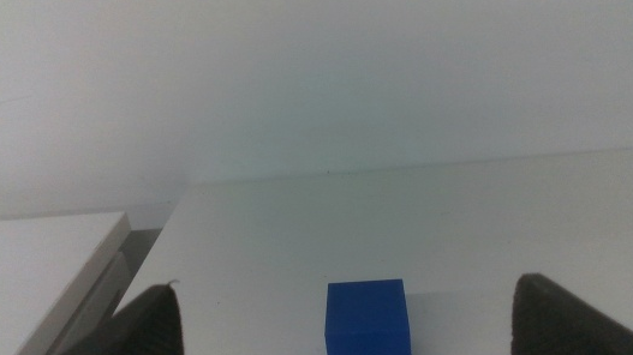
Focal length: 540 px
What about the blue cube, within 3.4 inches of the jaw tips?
No.
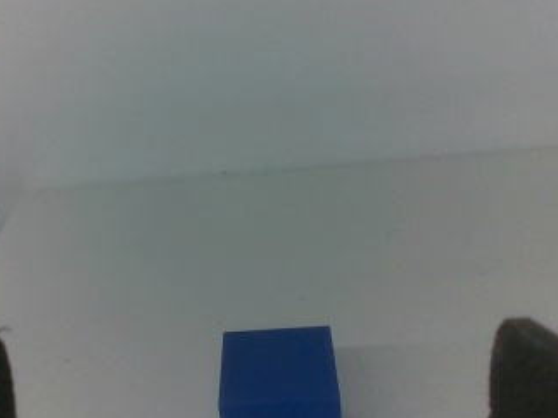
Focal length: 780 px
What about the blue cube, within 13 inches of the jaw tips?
Yes.
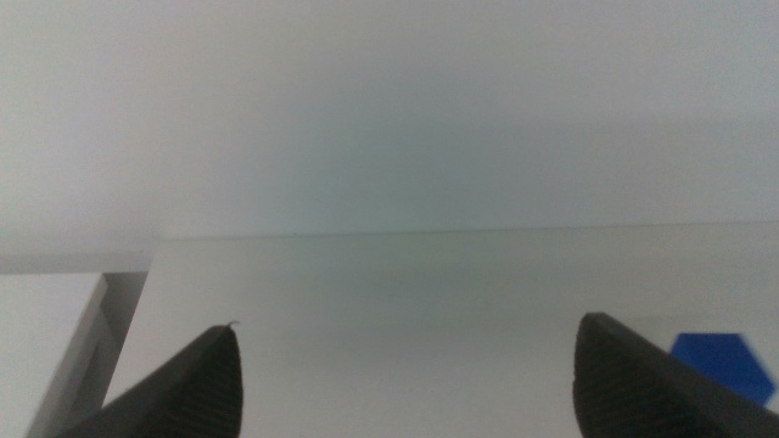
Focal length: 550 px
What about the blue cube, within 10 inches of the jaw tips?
No.
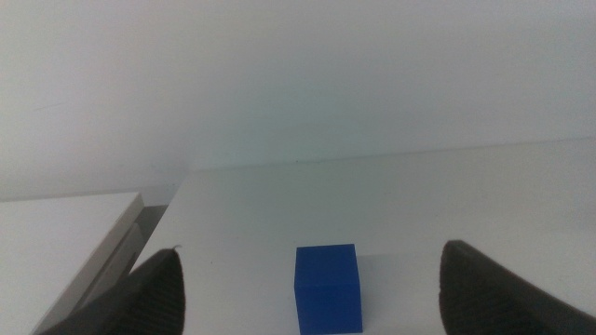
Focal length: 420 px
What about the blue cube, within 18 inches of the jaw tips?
Yes.
